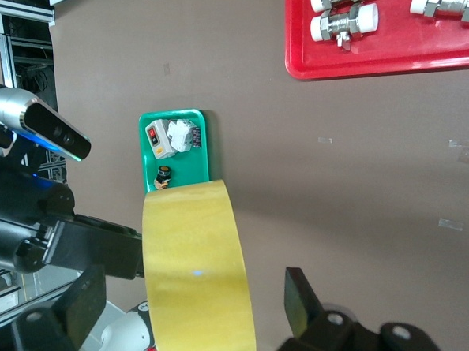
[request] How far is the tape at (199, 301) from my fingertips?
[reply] The gap is 0.017 m.
